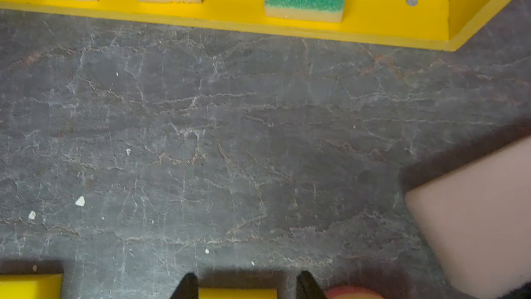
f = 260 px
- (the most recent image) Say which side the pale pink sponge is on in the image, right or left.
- Right
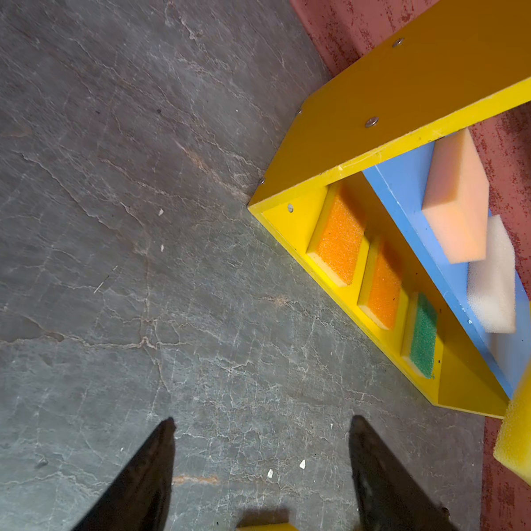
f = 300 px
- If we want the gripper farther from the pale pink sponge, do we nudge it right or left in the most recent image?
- Left
